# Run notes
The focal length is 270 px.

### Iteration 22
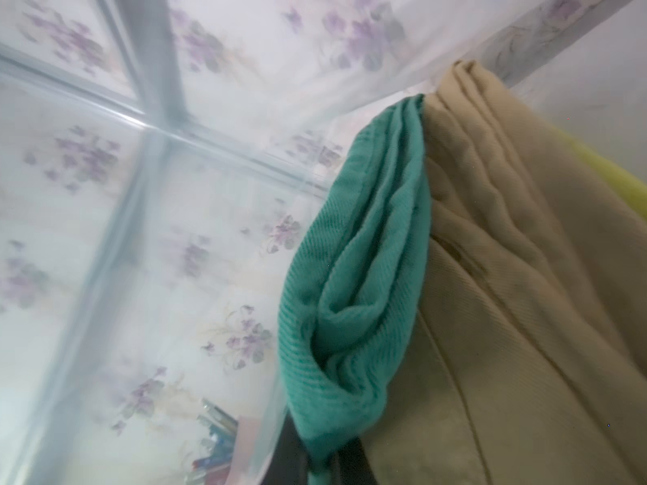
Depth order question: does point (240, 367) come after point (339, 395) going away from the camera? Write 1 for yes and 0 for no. 1
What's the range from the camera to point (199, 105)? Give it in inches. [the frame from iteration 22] 17.7in

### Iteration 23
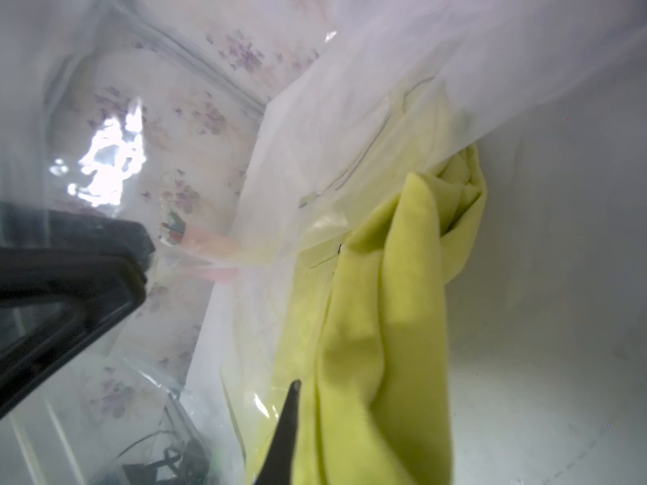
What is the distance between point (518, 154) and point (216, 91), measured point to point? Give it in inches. 29.5in
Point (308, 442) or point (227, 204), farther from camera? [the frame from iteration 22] Point (227, 204)

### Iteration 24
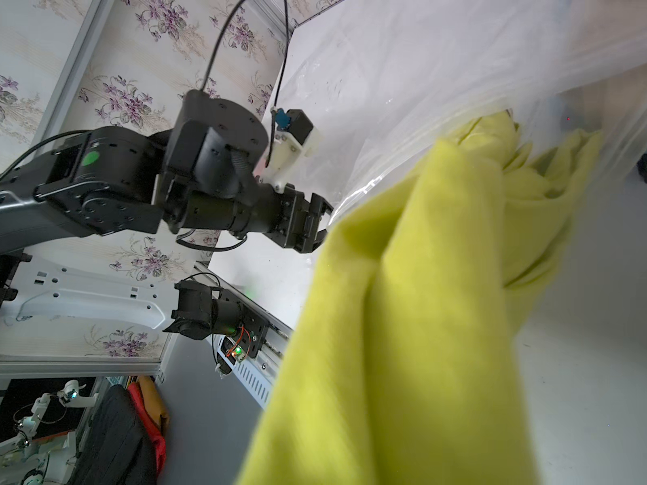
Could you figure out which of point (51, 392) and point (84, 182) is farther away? Point (51, 392)

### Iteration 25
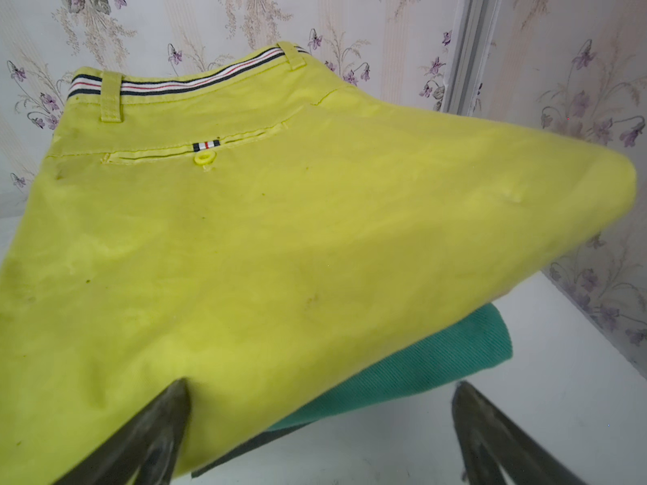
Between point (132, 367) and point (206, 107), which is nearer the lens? Point (132, 367)
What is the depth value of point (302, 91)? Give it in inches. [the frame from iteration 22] 14.3in
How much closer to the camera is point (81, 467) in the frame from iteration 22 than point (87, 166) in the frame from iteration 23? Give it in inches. 5.2in
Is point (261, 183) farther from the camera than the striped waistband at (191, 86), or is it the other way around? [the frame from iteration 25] The striped waistband at (191, 86)
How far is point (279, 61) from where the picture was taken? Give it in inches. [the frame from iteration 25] 9.9in
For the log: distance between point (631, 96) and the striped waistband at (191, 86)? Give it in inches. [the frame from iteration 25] 16.1in
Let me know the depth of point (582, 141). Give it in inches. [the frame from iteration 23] 7.2in
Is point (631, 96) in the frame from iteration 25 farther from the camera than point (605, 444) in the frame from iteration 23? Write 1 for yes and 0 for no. 1
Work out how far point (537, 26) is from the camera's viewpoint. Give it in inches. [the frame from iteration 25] 13.5in
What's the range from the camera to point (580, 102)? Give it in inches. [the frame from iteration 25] 12.0in
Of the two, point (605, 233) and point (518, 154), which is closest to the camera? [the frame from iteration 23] Point (605, 233)
